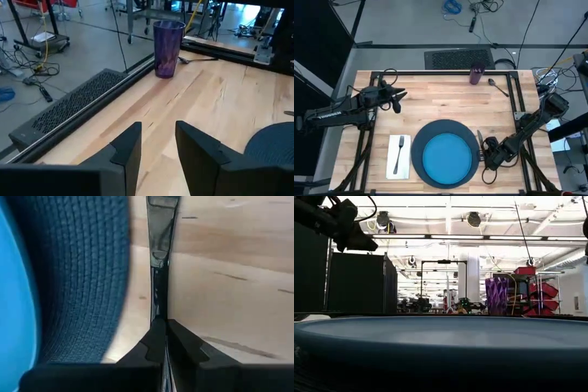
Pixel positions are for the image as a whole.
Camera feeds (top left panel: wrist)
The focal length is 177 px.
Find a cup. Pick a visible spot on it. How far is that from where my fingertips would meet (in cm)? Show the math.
Where the fingertips would meet: at (159, 130), depth ≈ 11.0 cm
Cup: at (166, 48), depth ≈ 50.4 cm
Forward = object depth − fingertip depth = 50.4 − 11.0 = 39.4 cm
Right of the fingertips ≈ 5.6 cm
Down from the fingertips ≈ -16.5 cm
Total distance = √(forward² + right² + down²) = √(39.4² + 5.6² + (-16.5)²) = 43.1 cm
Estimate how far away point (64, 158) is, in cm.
33.0
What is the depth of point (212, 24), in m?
2.706
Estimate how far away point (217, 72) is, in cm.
60.0
